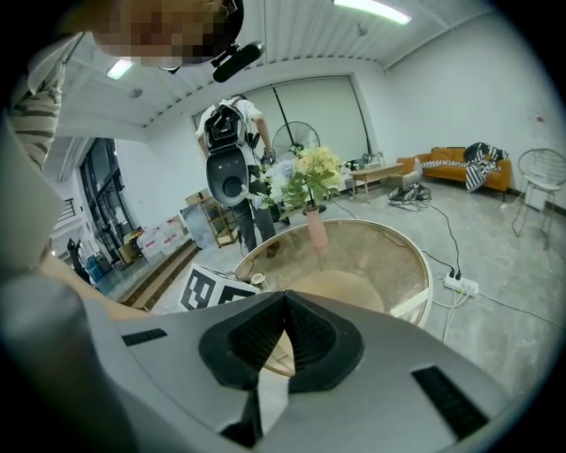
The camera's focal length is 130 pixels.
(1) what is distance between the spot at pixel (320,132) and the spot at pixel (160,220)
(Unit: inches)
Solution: roughly 152.8 inches
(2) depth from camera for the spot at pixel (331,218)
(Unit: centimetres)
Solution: Somewhere near 165.8 centimetres.
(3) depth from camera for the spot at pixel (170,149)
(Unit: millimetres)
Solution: 1909 millimetres.
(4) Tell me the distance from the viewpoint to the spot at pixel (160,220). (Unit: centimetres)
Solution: Close to 236.2 centimetres.
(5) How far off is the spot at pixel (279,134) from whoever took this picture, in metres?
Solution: Estimated at 1.720 metres.
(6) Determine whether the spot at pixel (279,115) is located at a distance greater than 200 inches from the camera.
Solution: nope
